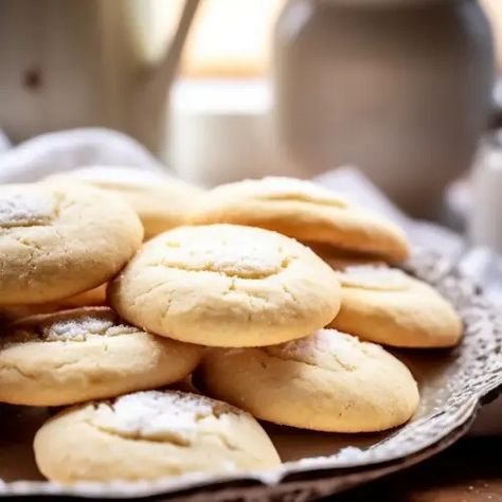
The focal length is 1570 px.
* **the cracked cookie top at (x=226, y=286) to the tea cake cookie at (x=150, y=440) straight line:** 5.8 cm
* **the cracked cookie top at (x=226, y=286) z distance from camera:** 47.6 cm
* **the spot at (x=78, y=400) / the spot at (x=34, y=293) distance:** 3.8 cm
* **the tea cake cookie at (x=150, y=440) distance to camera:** 44.3 cm
